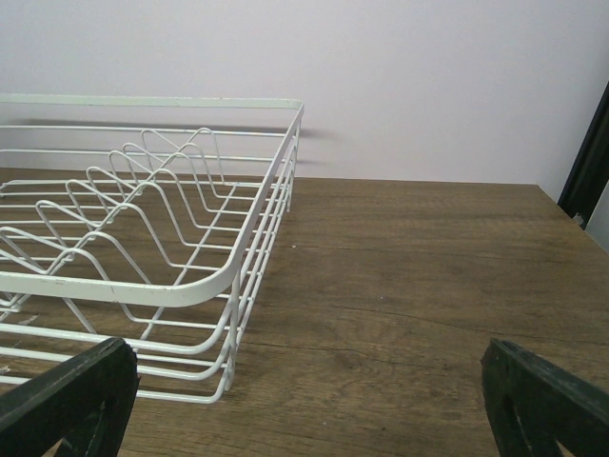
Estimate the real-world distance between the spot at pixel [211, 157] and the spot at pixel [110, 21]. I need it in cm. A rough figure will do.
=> 19 cm
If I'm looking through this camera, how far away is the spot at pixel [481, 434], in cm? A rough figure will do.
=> 21 cm
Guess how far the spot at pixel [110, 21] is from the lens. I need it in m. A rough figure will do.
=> 0.42 m
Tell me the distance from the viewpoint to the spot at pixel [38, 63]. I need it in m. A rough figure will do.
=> 0.46 m
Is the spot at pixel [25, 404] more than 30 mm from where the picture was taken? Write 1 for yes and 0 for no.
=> 1
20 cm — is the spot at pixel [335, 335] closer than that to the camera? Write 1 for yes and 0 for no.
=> 0
